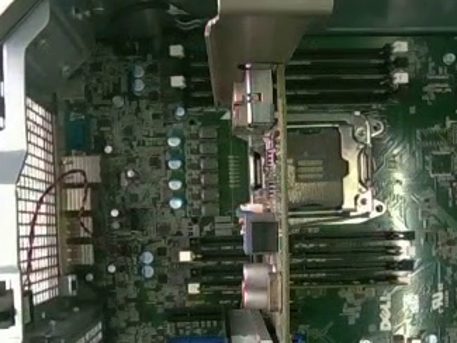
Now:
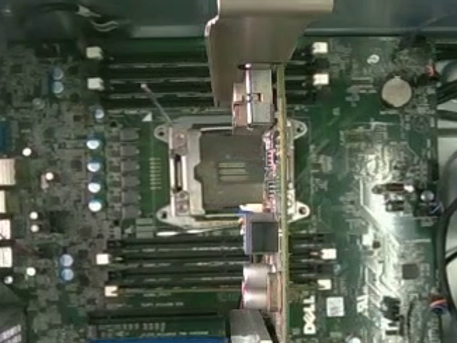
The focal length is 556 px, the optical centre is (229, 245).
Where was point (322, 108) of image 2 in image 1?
[400, 107]
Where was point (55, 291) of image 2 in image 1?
[133, 289]
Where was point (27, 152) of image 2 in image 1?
[108, 150]
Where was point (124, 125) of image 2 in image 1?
[203, 123]
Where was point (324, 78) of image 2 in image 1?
[404, 76]
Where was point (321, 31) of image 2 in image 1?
[401, 30]
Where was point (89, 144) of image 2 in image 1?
[169, 141]
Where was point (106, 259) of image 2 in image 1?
[188, 256]
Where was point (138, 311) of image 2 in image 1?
[216, 308]
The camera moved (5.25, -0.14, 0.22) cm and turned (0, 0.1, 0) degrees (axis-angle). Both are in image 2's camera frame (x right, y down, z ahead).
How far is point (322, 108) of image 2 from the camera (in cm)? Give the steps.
Match in image 1: (400, 107)
Lens distortion: small
With the camera's turn undone = (400, 107) rotated by (0, -0.1, 0) degrees = (399, 107)
Shift in x = 399 - 322 = 77 px
Pixels from centre = 399 - 229 = 170 px
Depth = (focal length * move right - pixels from centre * move ahead) / shift = (556 * 5.25 - 170 * 0.22) / 77 = (2919 - 37.4) / 77 = 2881.6 / 77 = 37.4 cm
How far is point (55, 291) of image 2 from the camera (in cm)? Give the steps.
Match in image 1: (133, 289)
Lens distortion: small
With the camera's turn undone = (133, 289) rotated by (0, -0.1, 0) degrees = (132, 289)
Shift in x = 132 - 55 = 77 px
Pixels from centre = 132 - 229 = -97 px
Depth = (focal length * move right - pixels from centre * move ahead) / shift = (556 * 5.25 - (-97) * 0.22) / 77 = (2919 - (-21.34)) / 77 = 2940.34 / 77 = 38.2 cm
